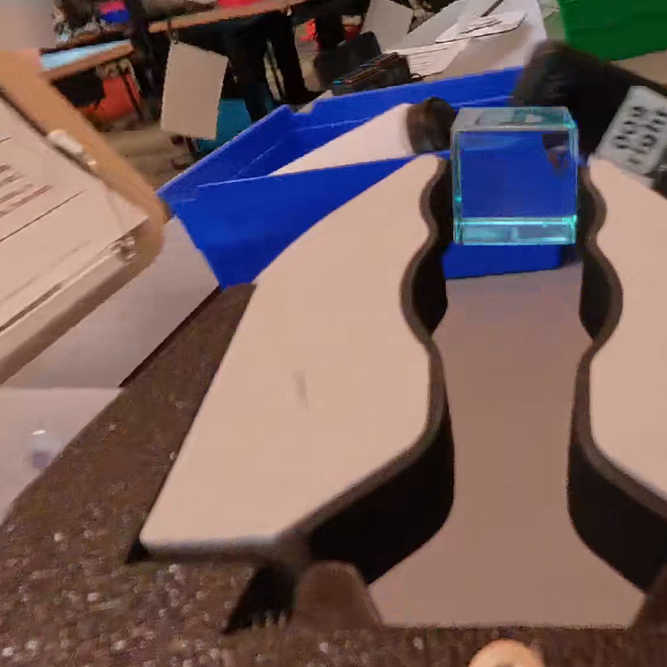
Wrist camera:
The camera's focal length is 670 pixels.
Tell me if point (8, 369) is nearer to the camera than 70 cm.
yep

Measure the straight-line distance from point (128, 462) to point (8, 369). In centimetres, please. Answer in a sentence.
The 3D distance between point (128, 462) and point (8, 369) comes to 31.3 cm.

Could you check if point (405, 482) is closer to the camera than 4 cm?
nope

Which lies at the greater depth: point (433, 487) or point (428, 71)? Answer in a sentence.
Between point (433, 487) and point (428, 71), the greater distance from the camera belongs to point (428, 71).

